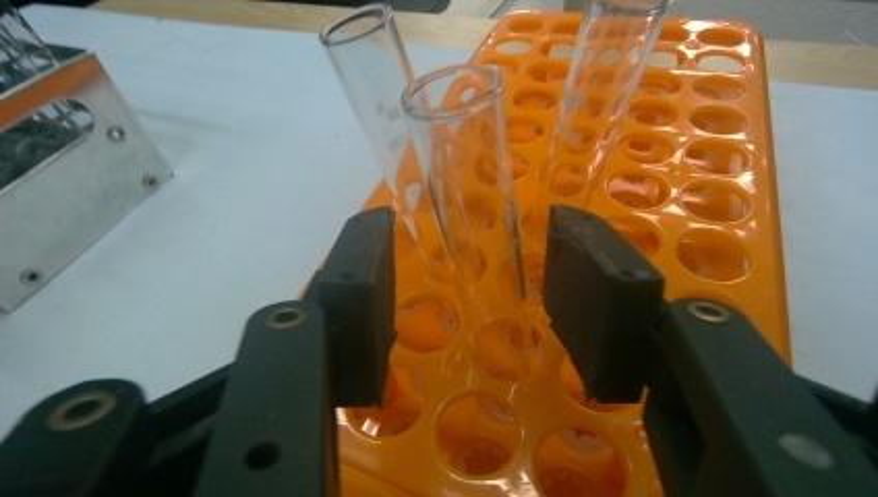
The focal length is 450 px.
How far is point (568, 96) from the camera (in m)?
0.102
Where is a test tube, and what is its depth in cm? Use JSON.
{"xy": [620, 27], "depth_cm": 8.5}
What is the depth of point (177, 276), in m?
0.206
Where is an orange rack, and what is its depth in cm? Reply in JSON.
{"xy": [489, 427], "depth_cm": 10.1}
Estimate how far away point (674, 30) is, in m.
0.213
